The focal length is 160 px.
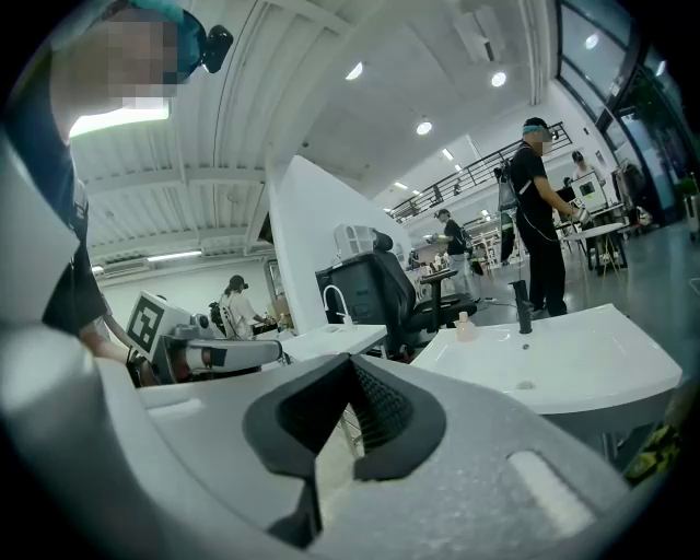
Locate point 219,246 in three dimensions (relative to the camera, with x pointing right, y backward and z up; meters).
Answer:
(-3.094, -3.300, 0.706)

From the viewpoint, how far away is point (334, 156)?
15.720 feet

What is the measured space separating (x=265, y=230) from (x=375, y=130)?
4.316m

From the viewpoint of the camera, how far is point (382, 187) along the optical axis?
6.035 metres

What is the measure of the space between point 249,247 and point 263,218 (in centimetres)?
131.9

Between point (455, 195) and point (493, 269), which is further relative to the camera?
point (455, 195)

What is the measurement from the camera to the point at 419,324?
1.054 metres

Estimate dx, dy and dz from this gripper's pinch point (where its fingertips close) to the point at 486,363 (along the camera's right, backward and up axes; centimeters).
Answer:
(39.7, -25.5, -19.7)

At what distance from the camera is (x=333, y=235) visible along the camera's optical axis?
2824mm

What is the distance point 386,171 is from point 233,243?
5.808m

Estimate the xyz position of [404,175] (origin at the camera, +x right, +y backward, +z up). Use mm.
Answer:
(2082, -5618, 3876)

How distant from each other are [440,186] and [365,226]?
3.991 meters

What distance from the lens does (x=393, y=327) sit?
1364mm

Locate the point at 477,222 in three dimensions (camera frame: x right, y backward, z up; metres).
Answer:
(3.940, -4.244, 1.665)

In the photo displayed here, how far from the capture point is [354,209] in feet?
10.895

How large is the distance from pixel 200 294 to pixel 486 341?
4.783 meters

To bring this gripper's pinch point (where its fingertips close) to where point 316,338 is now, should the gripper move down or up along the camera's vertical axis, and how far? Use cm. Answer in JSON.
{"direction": "down", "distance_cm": 38.0}

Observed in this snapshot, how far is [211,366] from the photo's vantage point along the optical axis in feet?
0.412

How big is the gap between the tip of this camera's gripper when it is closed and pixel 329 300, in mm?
1688

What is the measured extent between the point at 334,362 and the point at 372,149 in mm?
6365

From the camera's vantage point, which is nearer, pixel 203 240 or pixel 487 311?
pixel 487 311

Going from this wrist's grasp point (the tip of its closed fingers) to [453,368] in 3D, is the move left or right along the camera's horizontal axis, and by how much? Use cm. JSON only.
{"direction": "right", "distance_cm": 31.5}

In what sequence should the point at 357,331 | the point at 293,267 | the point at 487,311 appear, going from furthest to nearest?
the point at 487,311, the point at 293,267, the point at 357,331

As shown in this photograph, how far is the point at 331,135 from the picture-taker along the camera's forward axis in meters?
3.943

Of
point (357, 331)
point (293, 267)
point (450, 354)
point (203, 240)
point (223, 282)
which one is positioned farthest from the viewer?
point (223, 282)

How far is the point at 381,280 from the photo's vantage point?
1.422 m

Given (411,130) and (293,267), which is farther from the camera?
(411,130)
